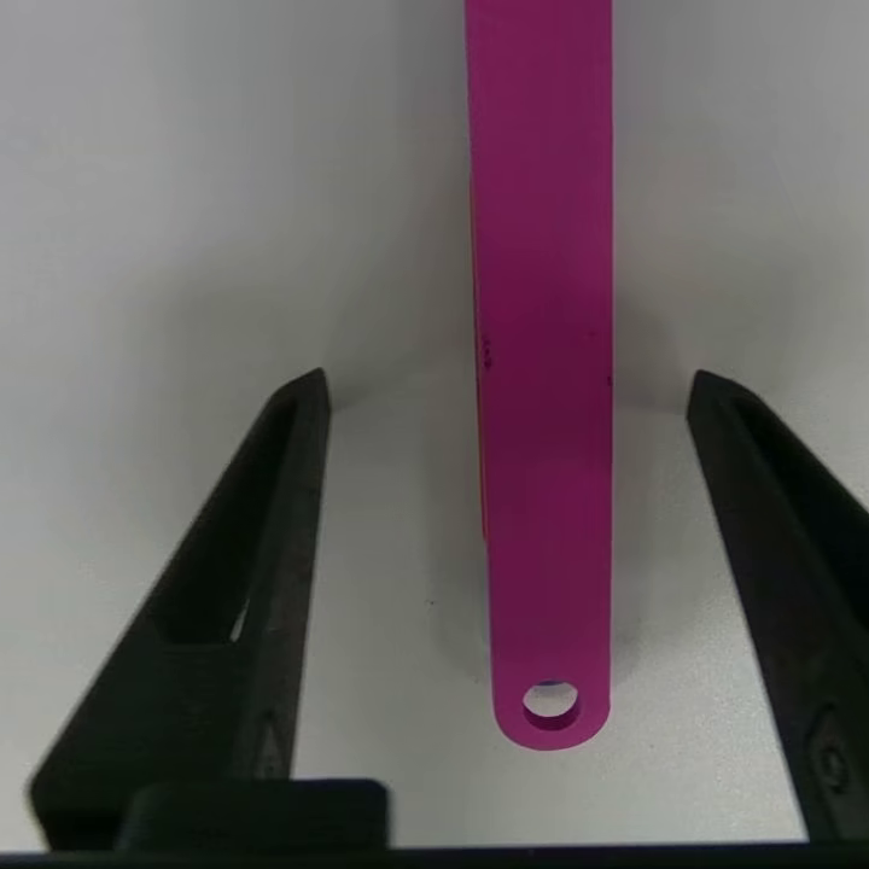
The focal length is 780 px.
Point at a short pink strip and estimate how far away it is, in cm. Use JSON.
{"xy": [541, 363], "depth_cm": 11.3}
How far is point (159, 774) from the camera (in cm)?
6.5
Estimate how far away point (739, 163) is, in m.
0.123
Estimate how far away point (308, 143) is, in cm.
12.2
